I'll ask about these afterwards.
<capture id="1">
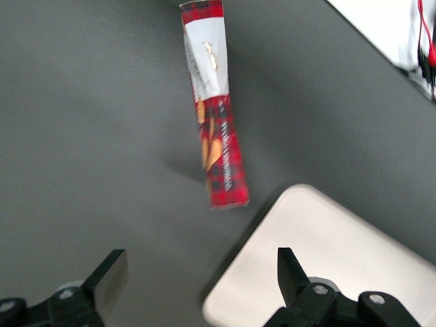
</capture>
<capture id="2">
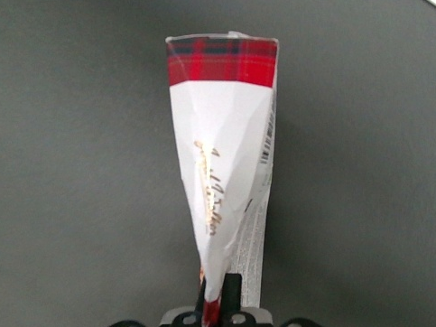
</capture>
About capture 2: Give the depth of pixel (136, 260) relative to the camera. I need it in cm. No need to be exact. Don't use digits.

twenty-four centimetres

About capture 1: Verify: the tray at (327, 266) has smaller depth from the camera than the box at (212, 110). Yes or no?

no

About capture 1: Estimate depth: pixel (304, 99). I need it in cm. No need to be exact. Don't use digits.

thirty-eight centimetres

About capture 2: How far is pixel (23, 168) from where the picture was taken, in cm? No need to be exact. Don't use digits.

twenty-five centimetres

